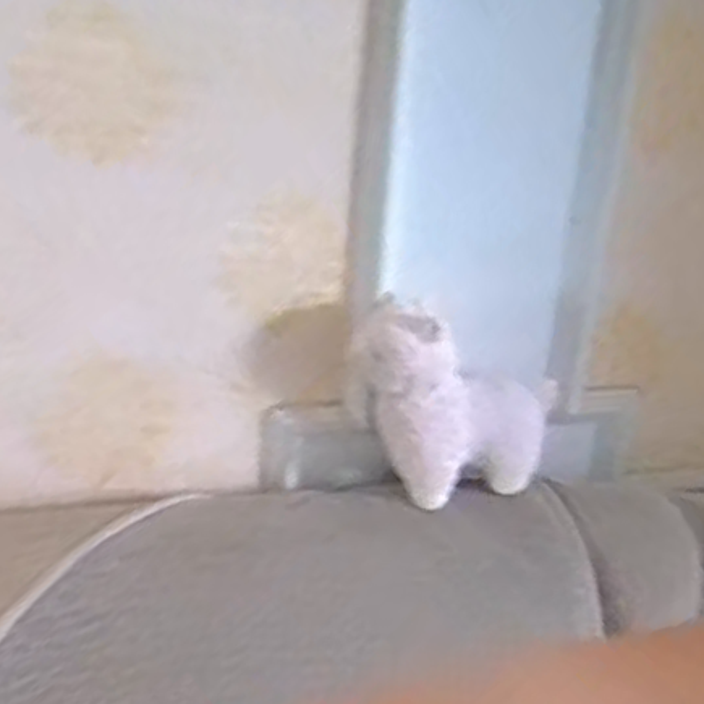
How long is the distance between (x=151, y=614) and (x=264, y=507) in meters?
0.149

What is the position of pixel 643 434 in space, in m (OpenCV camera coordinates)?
(0.372, 0.105, 1.292)

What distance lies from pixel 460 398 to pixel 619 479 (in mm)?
248

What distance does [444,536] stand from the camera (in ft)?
3.334

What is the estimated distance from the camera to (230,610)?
948 millimetres

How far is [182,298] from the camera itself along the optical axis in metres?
1.048

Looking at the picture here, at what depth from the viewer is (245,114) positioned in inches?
40.05

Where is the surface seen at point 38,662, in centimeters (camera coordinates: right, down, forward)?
(-26.5, 26.4, 88.9)

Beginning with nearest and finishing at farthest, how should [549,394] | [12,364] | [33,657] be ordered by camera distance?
[33,657], [12,364], [549,394]

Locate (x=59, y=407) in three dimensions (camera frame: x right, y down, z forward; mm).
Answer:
(-283, 54, 1030)

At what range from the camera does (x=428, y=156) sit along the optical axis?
120.5cm

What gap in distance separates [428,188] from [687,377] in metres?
0.387

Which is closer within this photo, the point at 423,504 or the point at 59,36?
the point at 59,36

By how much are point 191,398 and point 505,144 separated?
17.55 inches

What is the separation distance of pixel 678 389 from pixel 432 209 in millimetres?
373

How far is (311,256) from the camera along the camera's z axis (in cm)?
107.7

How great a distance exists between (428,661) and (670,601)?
0.274 metres

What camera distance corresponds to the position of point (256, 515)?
1002 millimetres

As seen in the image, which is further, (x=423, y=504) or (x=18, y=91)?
(x=423, y=504)

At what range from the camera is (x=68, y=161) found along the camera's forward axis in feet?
3.233

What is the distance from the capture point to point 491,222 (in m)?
1.187

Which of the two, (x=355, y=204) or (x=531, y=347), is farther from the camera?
(x=531, y=347)

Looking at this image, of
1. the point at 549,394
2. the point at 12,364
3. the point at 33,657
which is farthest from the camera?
the point at 549,394
